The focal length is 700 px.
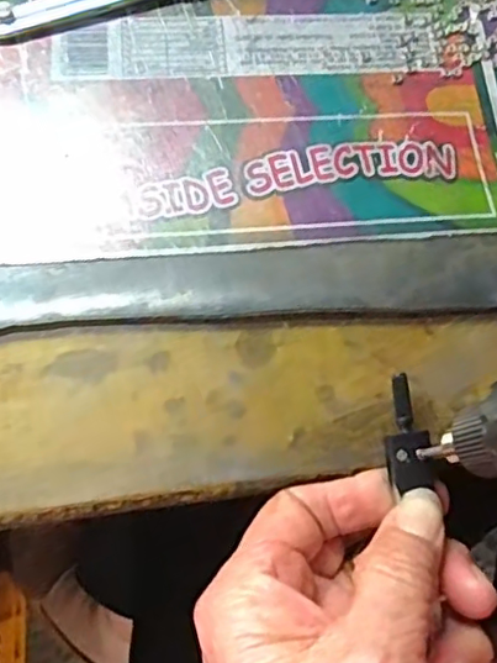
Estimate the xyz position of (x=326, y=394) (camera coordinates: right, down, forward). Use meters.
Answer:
(0.026, 0.021, 0.237)

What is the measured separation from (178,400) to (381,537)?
0.08m

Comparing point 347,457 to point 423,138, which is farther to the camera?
point 423,138

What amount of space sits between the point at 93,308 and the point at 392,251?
4.15 inches

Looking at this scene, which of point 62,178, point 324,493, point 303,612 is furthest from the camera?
point 62,178

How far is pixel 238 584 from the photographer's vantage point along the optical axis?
0.20 m

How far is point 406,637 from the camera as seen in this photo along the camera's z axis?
0.593 ft

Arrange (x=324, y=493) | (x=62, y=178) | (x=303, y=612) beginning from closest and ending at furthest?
(x=303, y=612) → (x=324, y=493) → (x=62, y=178)

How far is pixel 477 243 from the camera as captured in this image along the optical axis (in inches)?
9.82

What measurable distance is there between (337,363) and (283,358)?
0.061 ft

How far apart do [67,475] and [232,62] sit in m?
0.17

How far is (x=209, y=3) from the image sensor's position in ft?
0.92

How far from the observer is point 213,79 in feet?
0.89

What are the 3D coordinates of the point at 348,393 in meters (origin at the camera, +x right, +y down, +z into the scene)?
(0.034, 0.021, 0.237)

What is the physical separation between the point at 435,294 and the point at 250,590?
11.4cm

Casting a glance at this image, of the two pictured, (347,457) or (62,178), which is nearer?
(347,457)

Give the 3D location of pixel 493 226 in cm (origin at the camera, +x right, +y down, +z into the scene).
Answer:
(9.0, -3.8, 25.2)

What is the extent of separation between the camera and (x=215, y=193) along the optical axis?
255 millimetres

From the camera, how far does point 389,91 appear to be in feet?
0.89

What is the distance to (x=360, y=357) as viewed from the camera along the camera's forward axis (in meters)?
0.24

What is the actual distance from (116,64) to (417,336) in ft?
0.51

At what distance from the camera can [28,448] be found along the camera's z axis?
22.7cm

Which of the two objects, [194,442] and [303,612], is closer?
[303,612]
